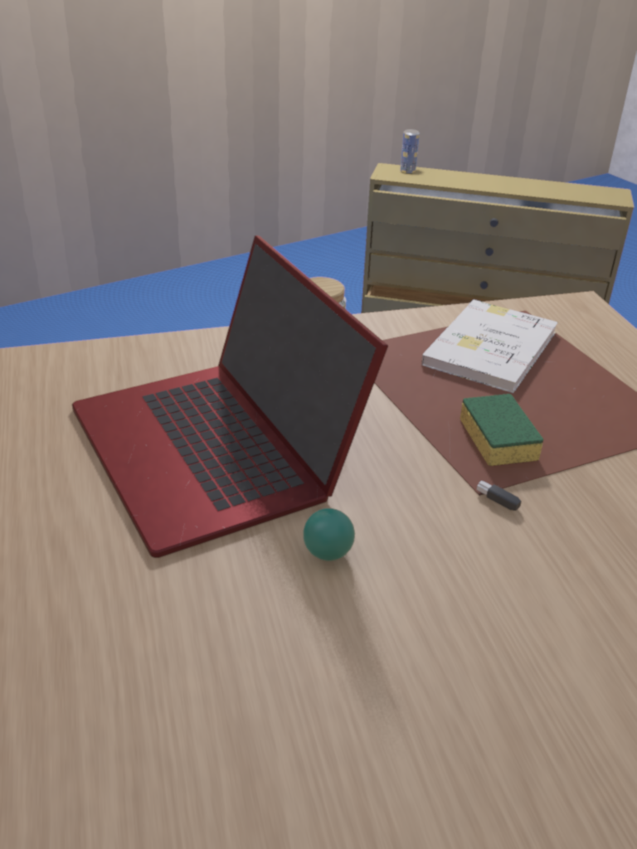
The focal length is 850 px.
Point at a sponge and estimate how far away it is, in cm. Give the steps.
Position in the image: (501, 429)
Edges: (476, 444), (525, 414)
Size in the image = sqrt((525 - 476)**2 + (444 - 414)**2) = 57 px
Real size ~ 7.8 cm
Depth = focal length * real size / size in the image = 850 * 7.8 / 57 = 116.3 cm
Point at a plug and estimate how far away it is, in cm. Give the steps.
Position in the image: (500, 496)
Edges: (477, 485), (520, 506)
Size in the image = sqrt((520 - 477)**2 + (506 - 485)**2) = 48 px
Real size ~ 5.7 cm
Depth = focal length * real size / size in the image = 850 * 5.7 / 48 = 100.9 cm
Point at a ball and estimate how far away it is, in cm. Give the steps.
Position in the image: (328, 534)
Edges: (328, 508), (328, 560)
Size in the image = 560 - 508 = 52 px
Real size ~ 5.5 cm
Depth = focal length * real size / size in the image = 850 * 5.5 / 52 = 89.9 cm
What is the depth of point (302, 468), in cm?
103.7
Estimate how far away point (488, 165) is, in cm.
425.8
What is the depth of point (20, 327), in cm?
313.7
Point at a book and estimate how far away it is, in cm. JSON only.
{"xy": [490, 345], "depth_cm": 128.4}
